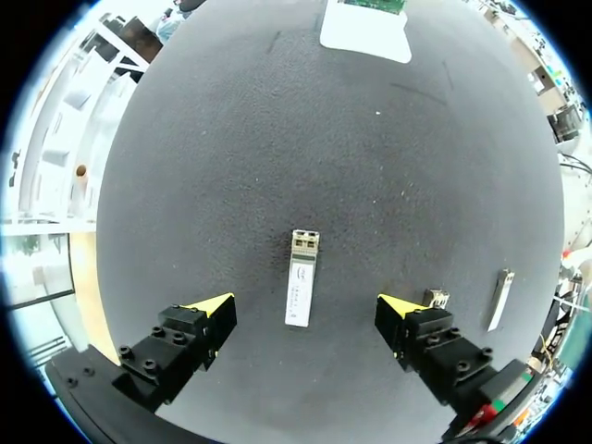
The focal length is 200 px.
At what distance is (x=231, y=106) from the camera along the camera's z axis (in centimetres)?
11.5

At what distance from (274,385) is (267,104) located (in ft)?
0.685

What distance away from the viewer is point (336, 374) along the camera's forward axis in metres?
0.111

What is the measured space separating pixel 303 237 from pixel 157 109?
0.184 meters

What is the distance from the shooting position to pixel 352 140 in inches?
4.34

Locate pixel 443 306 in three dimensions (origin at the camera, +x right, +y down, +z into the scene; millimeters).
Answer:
(91, 53, 96)

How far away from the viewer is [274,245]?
114mm

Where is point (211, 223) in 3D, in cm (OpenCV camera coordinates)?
(-6.1, -0.2, 11.6)

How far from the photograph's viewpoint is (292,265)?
0.343 ft

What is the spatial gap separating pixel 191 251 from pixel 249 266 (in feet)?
0.145

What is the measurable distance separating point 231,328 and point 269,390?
0.246 feet

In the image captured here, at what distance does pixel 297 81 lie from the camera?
4.42 inches

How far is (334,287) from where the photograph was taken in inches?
4.38

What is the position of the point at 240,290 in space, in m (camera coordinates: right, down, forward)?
(-0.041, 0.041, 0.115)

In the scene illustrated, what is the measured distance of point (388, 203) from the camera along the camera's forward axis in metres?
0.109

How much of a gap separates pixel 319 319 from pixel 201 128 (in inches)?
6.19

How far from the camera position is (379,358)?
0.357 ft

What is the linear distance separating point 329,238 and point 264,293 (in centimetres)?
5.3
